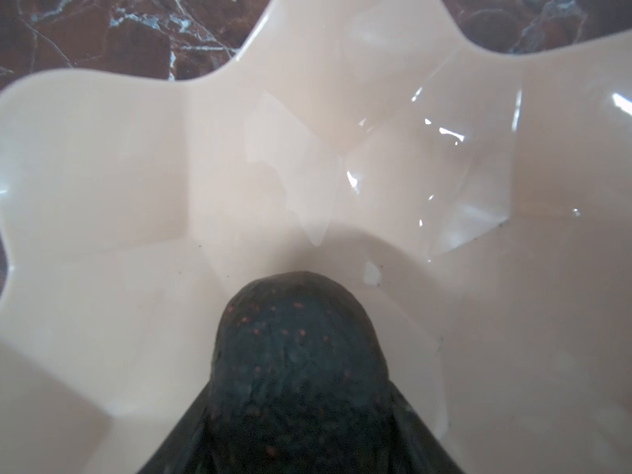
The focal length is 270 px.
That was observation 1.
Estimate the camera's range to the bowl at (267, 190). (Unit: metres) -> 0.10 m
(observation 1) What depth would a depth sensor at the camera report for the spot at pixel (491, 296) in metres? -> 0.11 m
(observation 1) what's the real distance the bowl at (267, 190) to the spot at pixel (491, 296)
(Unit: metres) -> 0.10 m
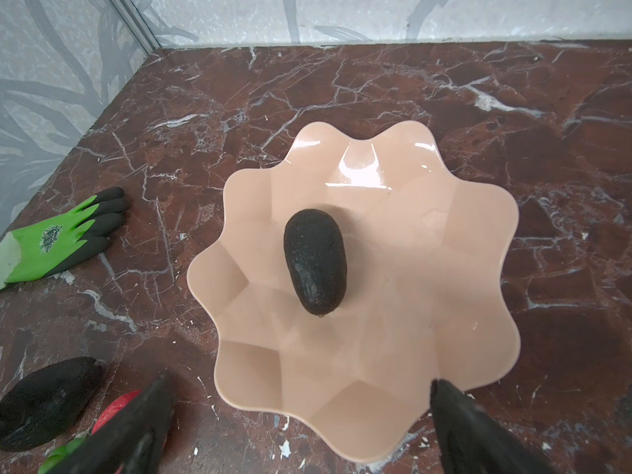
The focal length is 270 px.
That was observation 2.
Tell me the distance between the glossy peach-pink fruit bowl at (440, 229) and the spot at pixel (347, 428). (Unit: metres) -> 0.16 m
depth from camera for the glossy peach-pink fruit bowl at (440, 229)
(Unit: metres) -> 0.24 m
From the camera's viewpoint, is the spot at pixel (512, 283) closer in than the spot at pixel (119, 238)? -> Yep
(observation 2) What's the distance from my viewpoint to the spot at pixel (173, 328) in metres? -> 0.28 m
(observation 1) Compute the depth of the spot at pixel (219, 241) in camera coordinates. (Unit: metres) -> 0.10 m
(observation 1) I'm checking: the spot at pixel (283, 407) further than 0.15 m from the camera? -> Nope
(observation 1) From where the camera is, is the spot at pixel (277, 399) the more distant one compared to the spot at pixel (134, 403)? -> Nope
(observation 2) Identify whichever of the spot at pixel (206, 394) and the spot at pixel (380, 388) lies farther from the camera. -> The spot at pixel (206, 394)
